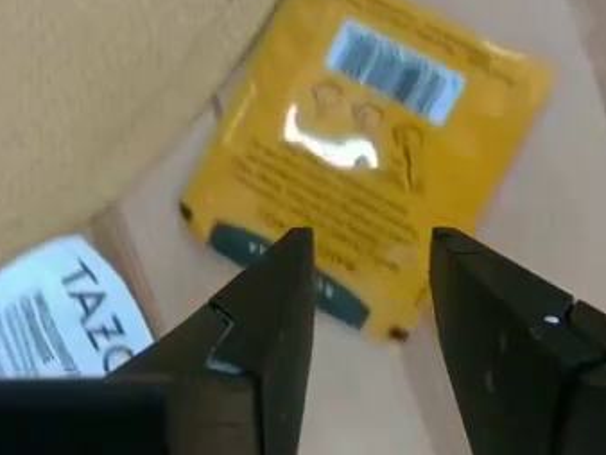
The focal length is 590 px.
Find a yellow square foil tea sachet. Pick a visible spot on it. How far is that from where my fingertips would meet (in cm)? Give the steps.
Where the fingertips would meet: at (385, 262), depth ≈ 10.9 cm
Yellow square foil tea sachet: at (366, 176), depth ≈ 13.6 cm
Ahead = object depth - fingertip depth = 13.6 - 10.9 = 2.7 cm
Right of the fingertips ≈ -0.2 cm
Down from the fingertips ≈ -1.5 cm
Straight-line distance = sqrt(ahead^2 + right^2 + down^2) = sqrt(2.7^2 + (-0.2)^2 + (-1.5)^2) = 3.1 cm
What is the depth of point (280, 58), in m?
0.138
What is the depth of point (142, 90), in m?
0.150
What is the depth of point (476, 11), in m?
0.133
